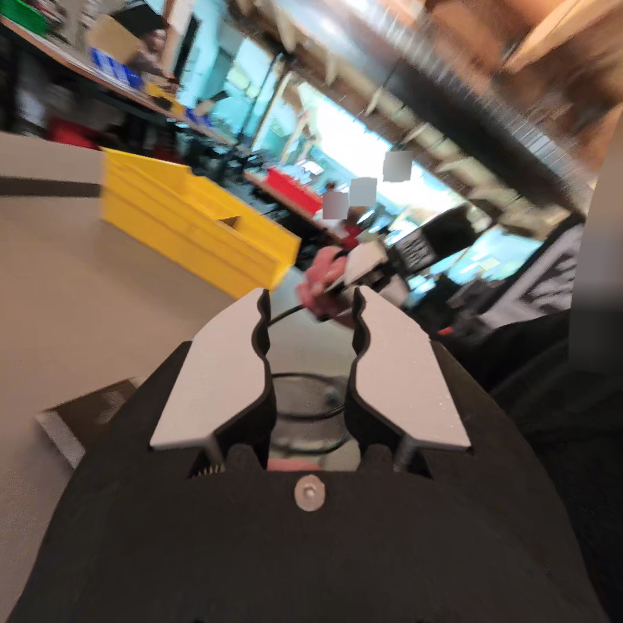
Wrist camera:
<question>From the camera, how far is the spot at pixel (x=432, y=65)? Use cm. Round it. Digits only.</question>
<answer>297</answer>
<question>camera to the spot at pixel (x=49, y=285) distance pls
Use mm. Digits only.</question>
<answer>264</answer>
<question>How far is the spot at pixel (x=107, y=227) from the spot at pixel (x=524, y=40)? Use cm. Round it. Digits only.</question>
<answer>446</answer>
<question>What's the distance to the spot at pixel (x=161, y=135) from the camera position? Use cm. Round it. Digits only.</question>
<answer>288</answer>
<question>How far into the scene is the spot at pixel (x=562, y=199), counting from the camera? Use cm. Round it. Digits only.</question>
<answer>370</answer>
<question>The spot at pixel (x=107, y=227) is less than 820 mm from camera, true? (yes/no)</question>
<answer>yes</answer>
